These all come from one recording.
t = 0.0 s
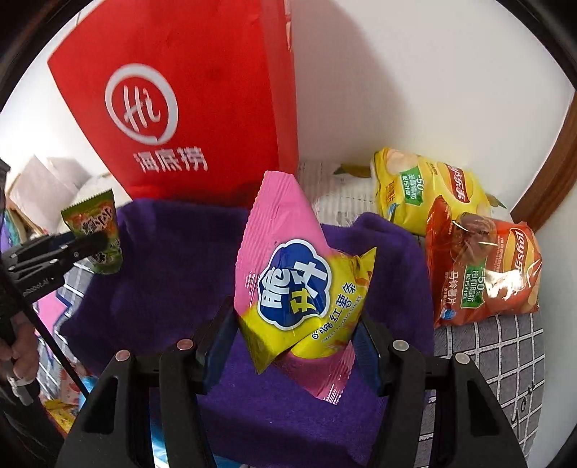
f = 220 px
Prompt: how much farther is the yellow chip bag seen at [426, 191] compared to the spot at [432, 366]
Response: Estimated 13.5 centimeters.

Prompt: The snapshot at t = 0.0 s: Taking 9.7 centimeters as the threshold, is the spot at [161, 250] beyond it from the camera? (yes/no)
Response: Yes

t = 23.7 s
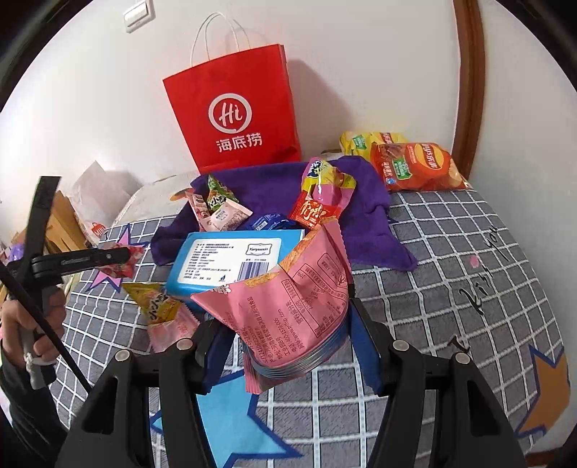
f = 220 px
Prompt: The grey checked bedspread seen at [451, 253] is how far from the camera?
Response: Roughly 25.8 centimeters.

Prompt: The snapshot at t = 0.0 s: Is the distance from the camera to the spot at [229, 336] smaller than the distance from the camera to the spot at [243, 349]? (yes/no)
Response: Yes

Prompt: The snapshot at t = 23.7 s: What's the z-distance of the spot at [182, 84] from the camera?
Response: About 29.0 centimeters from the camera.

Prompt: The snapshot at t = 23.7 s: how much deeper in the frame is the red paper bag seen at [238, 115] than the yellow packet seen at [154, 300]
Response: Just about 12.0 centimeters.

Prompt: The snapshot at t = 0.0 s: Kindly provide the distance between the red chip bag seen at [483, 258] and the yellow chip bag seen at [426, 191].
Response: That's roughly 9.2 centimeters.

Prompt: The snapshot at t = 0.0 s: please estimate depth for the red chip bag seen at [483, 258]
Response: I'd estimate 14.6 centimeters.

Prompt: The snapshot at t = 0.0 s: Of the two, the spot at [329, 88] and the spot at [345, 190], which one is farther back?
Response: The spot at [345, 190], by depth.

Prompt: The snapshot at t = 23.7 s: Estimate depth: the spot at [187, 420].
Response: 4.0 centimeters from the camera.

